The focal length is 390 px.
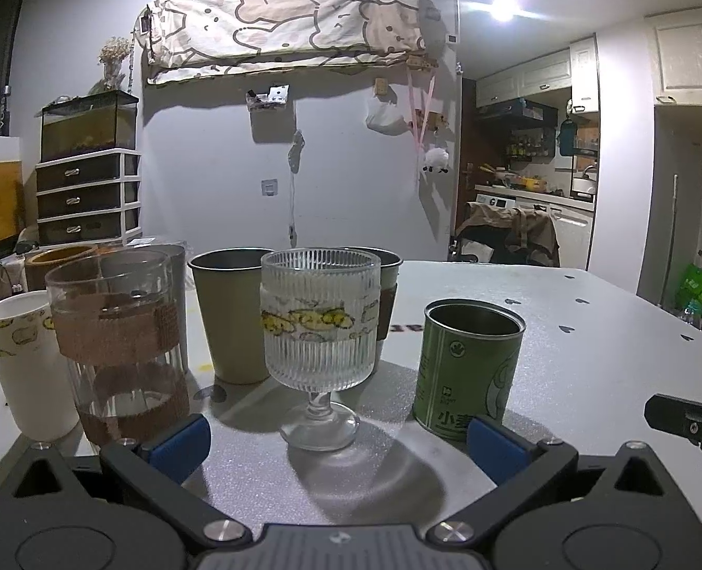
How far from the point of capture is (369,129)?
1.301 meters

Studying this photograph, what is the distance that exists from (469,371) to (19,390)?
312 mm

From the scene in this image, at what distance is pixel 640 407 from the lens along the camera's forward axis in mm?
289

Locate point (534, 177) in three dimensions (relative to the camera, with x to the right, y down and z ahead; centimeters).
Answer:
(165.1, -101.2, 316.5)

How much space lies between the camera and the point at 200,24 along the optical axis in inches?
42.19

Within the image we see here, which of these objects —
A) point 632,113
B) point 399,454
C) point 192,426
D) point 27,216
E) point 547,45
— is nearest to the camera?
point 192,426

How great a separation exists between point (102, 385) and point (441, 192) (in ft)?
4.489

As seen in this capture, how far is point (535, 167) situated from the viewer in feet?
10.289

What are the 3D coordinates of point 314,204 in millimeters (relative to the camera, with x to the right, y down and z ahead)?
(-127, -285, 1353)

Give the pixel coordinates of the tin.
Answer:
[468,364]

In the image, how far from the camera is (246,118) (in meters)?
1.228

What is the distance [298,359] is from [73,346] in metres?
0.125

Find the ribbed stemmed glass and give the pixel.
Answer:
[319, 332]

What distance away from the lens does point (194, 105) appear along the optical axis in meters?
1.182

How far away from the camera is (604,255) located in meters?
1.843

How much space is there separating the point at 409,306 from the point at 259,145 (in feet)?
3.194

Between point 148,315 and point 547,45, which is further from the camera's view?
point 547,45

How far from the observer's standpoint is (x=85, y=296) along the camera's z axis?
16.2 centimetres

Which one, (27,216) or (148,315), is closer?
(148,315)

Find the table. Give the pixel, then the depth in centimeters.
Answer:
(575, 322), 50.8 centimeters
